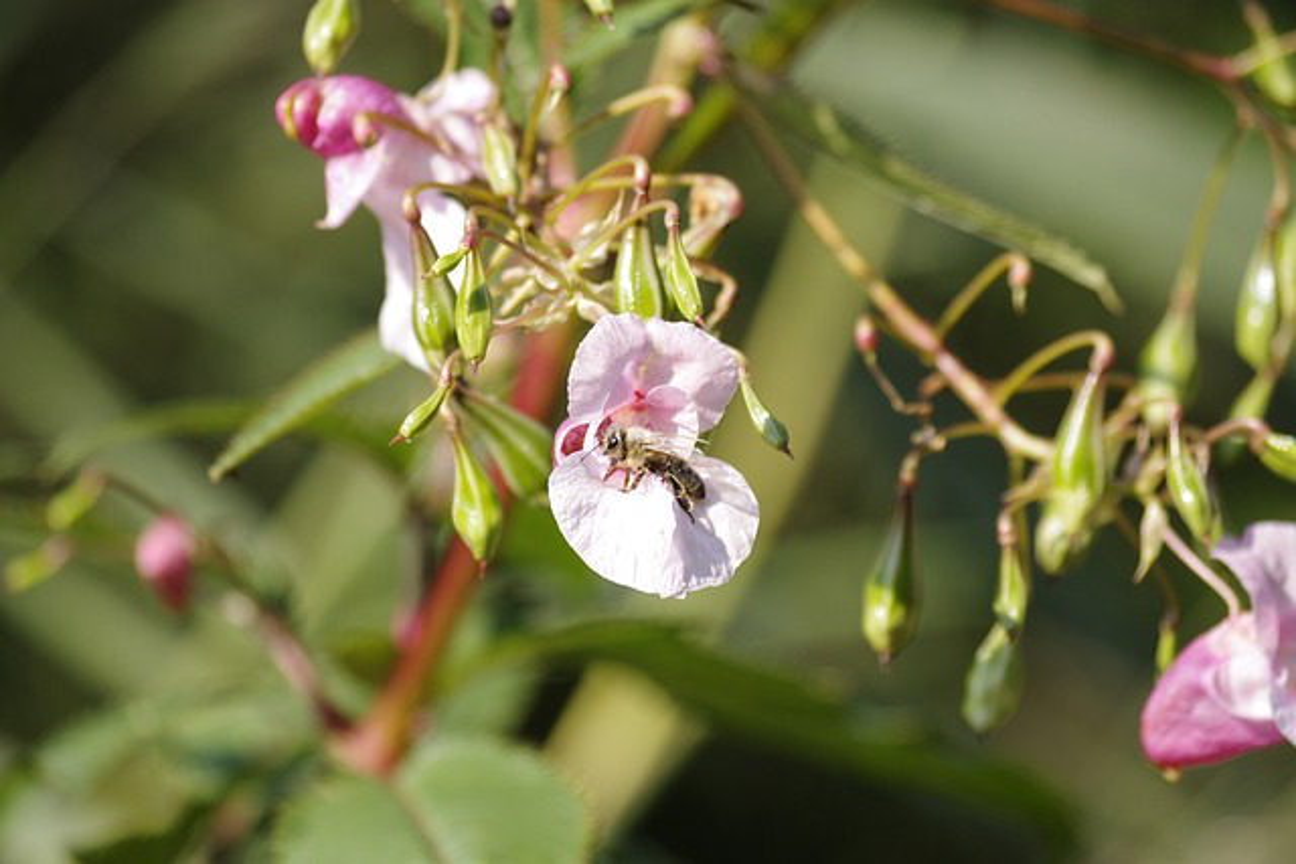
> Grasp planning: width of the pale pink petal at (x=655, y=525) in centimetres? A rough figure will do.
A grasp on the pale pink petal at (x=655, y=525) requires a jaw opening of about 2 centimetres.
> Could you estimate how far the white and pink flower at (x=391, y=166) is from the camera in centimetres? A rough figure will do.
The estimated depth of the white and pink flower at (x=391, y=166) from the camera is 31 centimetres.
> Guess how far the hanging seed pod at (x=894, y=585) is from the lens. I need it in centimetres. A rough figure will do.
In this image, the depth of the hanging seed pod at (x=894, y=585) is roughly 32 centimetres.
> How long is it, the green seed pod at (x=1074, y=480) in centimetres? A rough figure will do.
Measured end to end, the green seed pod at (x=1074, y=480) is approximately 2 centimetres.
> Report the longest visible dimension of the hanging seed pod at (x=894, y=585). I need it in centimetres. A rough figure will do.
End to end, the hanging seed pod at (x=894, y=585) spans about 2 centimetres.
> Longest visible extent of the white and pink flower at (x=391, y=166) in centimetres? A rough figure will do.
Tip to tip, the white and pink flower at (x=391, y=166) measures about 3 centimetres.
